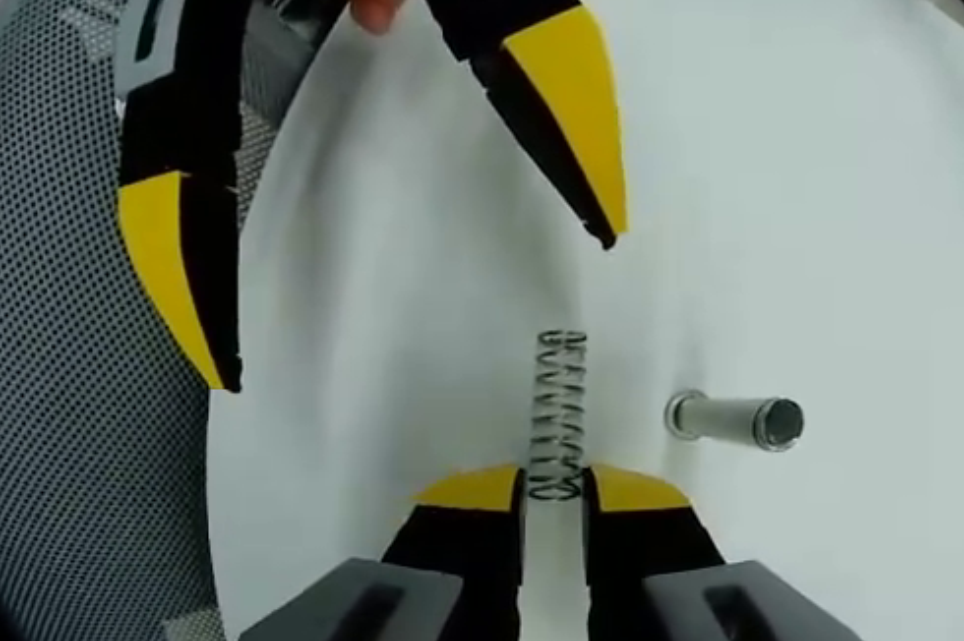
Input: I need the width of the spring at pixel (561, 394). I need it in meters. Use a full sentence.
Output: The estimated width of the spring at pixel (561, 394) is 0.015 meters.
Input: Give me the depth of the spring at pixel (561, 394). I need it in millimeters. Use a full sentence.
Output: From where the picture was taken, the spring at pixel (561, 394) is about 122 millimeters away.
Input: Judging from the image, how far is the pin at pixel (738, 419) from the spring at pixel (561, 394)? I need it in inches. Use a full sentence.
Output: The direct distance between the pin at pixel (738, 419) and the spring at pixel (561, 394) works out to 2.2 inches.
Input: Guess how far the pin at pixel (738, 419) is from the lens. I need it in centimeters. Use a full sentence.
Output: Looking through the camera, the pin at pixel (738, 419) is about 7.9 centimeters away.
